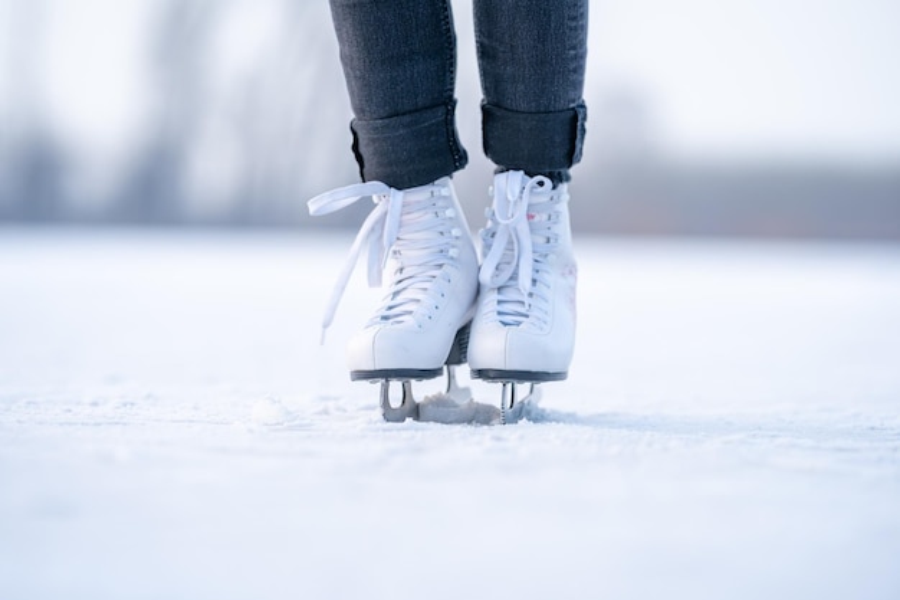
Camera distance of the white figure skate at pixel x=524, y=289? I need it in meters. 1.52
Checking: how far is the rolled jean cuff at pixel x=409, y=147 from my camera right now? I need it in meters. 1.53
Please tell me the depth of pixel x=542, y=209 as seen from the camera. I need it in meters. 1.57
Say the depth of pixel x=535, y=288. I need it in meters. 1.54
